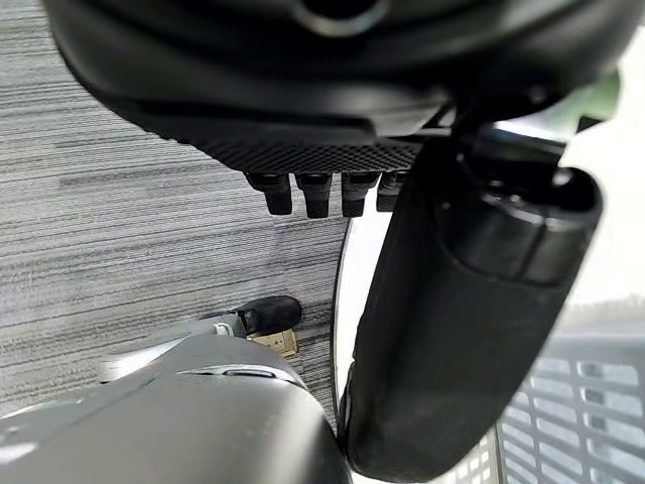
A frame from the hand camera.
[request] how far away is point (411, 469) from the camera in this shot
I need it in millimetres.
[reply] 75
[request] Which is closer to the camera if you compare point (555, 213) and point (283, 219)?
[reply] point (555, 213)
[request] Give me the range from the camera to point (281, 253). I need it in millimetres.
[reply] 638
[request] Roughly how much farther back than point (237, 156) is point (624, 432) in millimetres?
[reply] 84
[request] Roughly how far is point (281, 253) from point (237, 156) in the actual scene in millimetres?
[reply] 571
